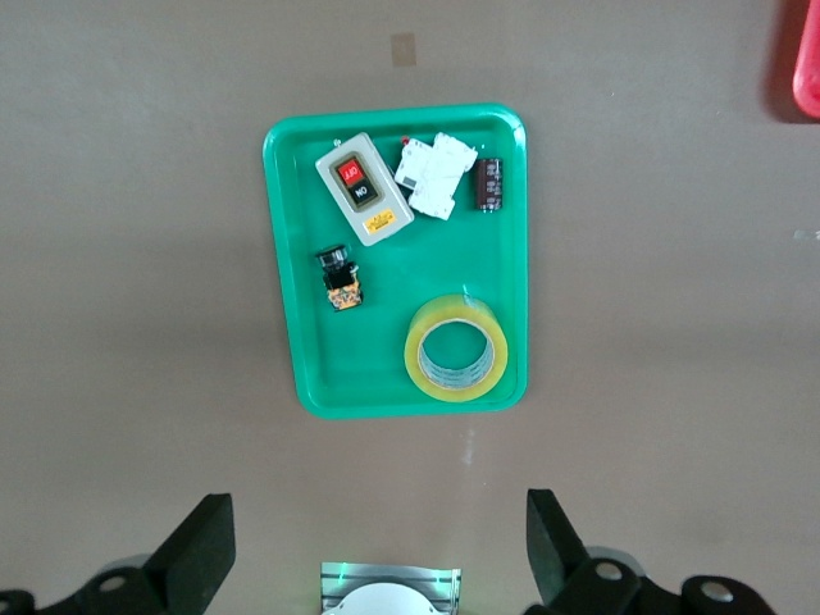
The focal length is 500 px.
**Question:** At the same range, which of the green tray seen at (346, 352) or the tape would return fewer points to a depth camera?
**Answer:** the tape

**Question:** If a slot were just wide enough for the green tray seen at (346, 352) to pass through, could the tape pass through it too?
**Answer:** yes

